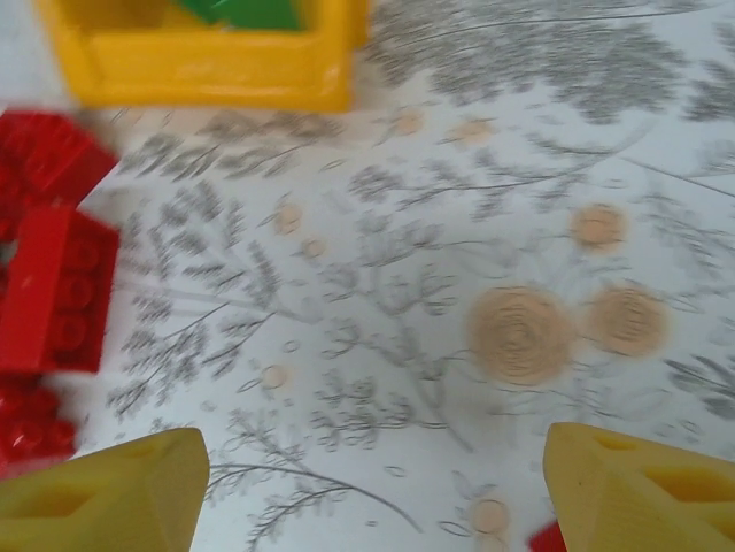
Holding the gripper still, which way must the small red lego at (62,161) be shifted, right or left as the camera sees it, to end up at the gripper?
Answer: right
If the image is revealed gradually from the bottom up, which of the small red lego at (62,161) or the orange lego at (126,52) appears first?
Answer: the small red lego
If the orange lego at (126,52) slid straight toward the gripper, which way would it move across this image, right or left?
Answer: right
